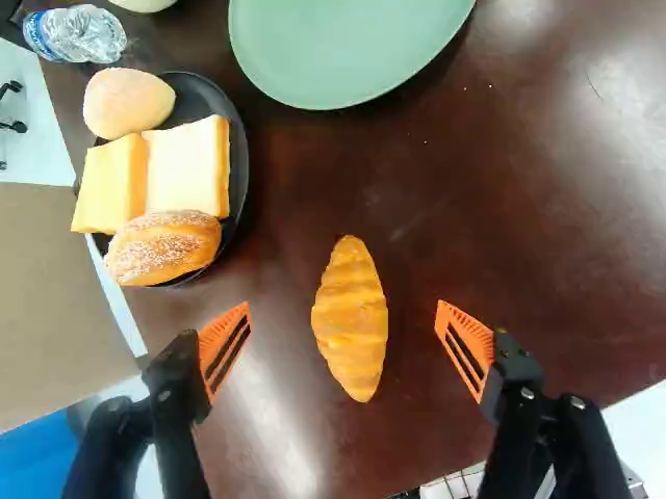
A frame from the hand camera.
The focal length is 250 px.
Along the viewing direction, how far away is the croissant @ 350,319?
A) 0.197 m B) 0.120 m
A
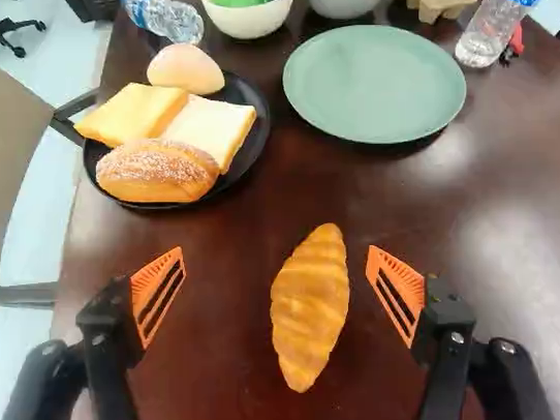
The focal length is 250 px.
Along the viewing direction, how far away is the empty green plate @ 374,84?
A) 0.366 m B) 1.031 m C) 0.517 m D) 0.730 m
A
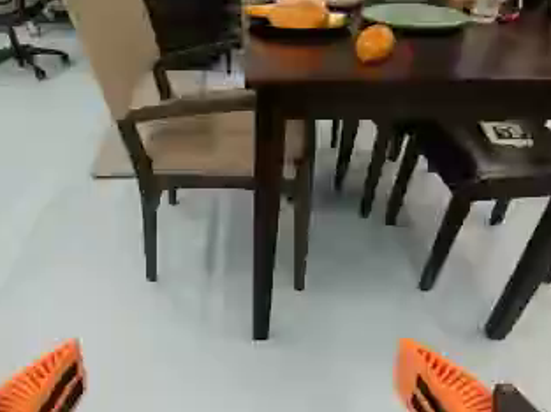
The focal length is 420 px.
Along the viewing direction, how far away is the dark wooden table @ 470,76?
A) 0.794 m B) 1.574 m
A
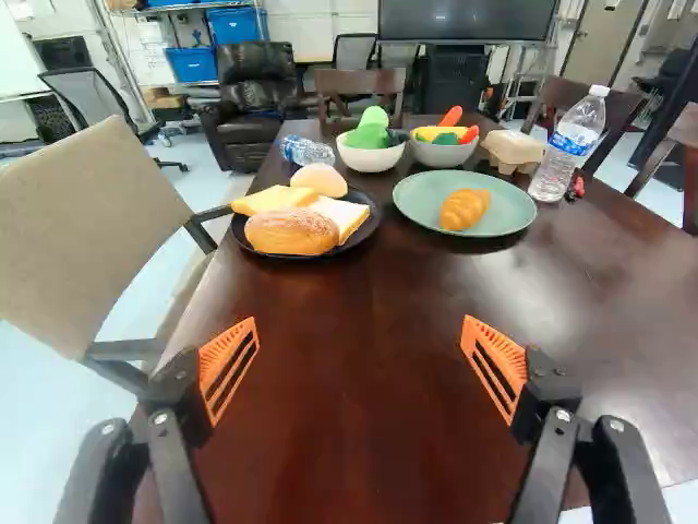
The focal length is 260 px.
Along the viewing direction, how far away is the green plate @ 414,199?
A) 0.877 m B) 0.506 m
B
